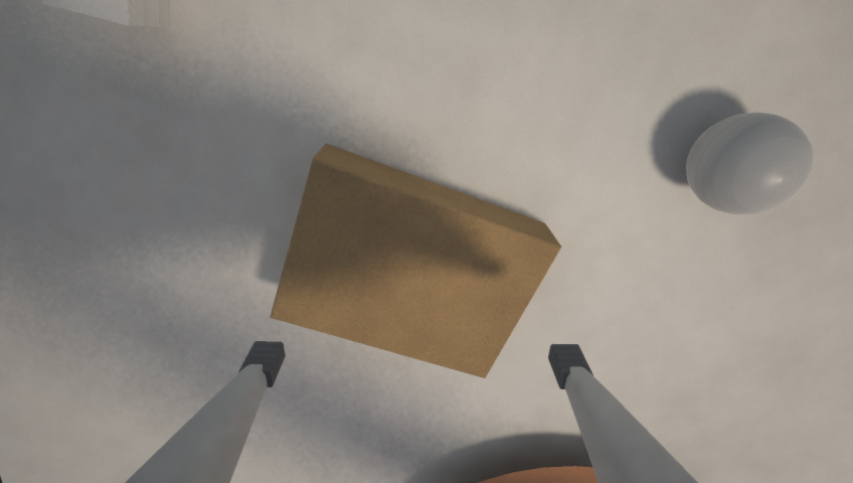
<question>Estimate how far the ball sits to the left or right of the gripper tips. In centimeters, please.</question>
<answer>right: 11.9</answer>
<question>In this image, how far are the gripper's fingertips from the box seen at (408, 264) (centimeters)?</question>
<answer>4.2</answer>
<question>How far is the ball in front of your fingers, counting only the gripper's forward direction (centimeters)?</question>
<answer>3.4</answer>
